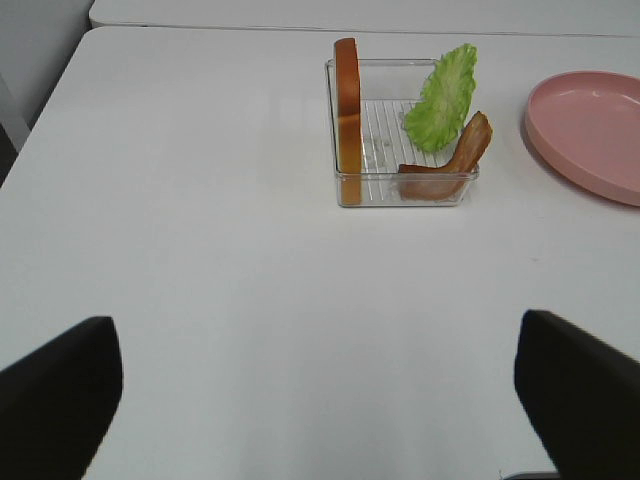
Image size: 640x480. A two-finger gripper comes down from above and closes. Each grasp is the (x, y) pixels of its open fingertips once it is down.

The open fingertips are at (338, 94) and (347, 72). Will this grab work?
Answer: No

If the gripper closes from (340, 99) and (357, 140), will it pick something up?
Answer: No

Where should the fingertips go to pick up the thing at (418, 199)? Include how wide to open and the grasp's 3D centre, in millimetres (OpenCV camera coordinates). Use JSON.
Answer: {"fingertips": [[331, 117], [367, 105]], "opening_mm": 36, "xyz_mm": [27, -90, 417]}

